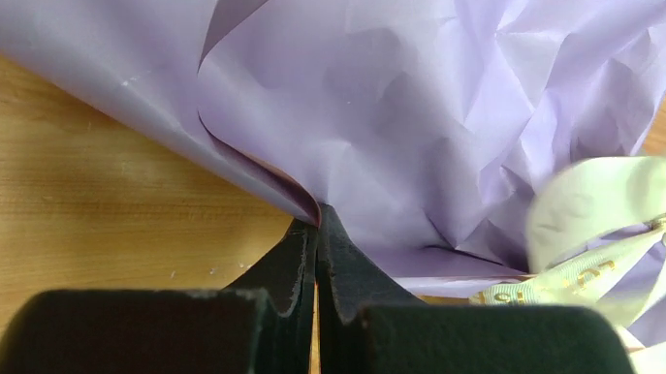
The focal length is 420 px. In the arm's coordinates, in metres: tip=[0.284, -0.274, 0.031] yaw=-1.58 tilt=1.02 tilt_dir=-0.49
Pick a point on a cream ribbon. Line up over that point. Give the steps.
Cream ribbon: at (610, 194)
Spot straight below the gripper: (279, 204)
Gap right in the image: about 0.104 m
Gap up in the image: about 0.007 m
Image right, in the arm's axes = (cos(yaw), sin(yaw)) = (cos(-1.58), sin(-1.58)) = (-0.009, -1.000)
Image up, in the arm's axes = (-sin(yaw), cos(yaw)) = (1.000, -0.009)
Move = gap right * image right + gap up * image up = 0.104 * (-0.009, -1.000) + 0.007 * (1.000, -0.009) = (0.006, -0.104) m
New position = tip + move = (0.284, -0.274) + (0.006, -0.104) = (0.290, -0.378) m
Length of the move = sqrt(0.006^2 + (-0.104)^2) = 0.104 m
Lined up before the move (within 0.02 m)? 0.104 >= 0.02, so no
